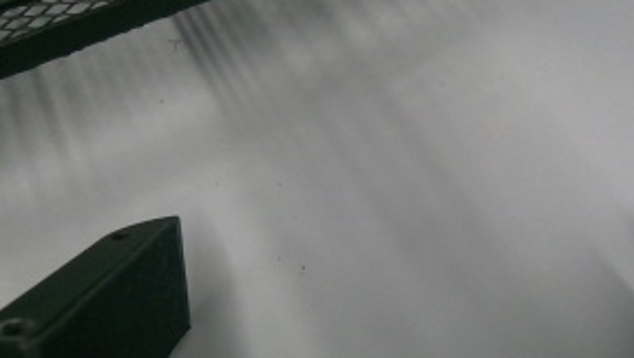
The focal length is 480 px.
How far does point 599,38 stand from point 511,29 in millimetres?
24

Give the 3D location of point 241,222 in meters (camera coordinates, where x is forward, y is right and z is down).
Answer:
(0.108, -0.016, 0.010)

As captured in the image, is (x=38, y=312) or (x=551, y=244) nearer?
(x=38, y=312)

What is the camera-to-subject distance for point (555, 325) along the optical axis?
9.0 centimetres

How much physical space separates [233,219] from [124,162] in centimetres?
3.1

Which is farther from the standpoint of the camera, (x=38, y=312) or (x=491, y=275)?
(x=491, y=275)

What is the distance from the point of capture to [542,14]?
131 millimetres

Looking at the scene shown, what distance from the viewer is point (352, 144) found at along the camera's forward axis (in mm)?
115

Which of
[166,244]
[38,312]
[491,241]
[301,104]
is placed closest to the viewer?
[38,312]

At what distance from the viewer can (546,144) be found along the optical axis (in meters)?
0.110

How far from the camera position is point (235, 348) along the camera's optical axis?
0.310ft

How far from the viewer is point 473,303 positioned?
9.4cm

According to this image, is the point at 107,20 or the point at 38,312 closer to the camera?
the point at 38,312

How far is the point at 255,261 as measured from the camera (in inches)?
4.06

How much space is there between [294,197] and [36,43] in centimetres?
5.6

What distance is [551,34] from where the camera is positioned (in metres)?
0.127

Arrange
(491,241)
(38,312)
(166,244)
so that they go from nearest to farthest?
(38,312)
(166,244)
(491,241)

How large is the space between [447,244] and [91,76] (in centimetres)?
10.1

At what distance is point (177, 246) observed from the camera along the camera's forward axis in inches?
3.28

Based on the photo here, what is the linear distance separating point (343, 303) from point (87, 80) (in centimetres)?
8.9

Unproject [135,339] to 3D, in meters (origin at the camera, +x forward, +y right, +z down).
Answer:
(0.071, -0.026, 0.023)

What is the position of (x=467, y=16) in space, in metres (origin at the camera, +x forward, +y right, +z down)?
(0.133, 0.042, -0.046)

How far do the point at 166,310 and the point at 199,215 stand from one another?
33 mm
